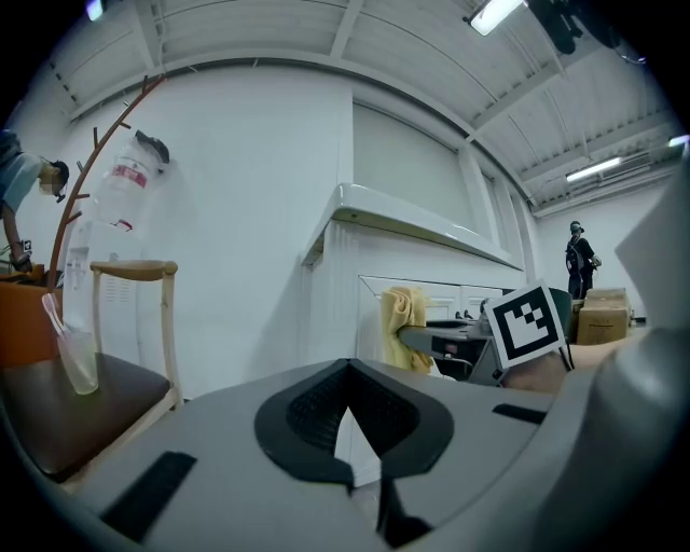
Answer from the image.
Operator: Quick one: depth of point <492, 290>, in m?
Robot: I'd say 0.429 meters.
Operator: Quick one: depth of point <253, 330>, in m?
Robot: I'd say 0.620 meters.
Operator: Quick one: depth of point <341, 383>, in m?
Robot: I'd say 0.096 meters.
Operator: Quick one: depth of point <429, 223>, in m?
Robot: I'd say 0.296 meters.
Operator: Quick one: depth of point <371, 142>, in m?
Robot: I'd say 1.162 meters.
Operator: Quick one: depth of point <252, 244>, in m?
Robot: I'd say 0.659 meters.
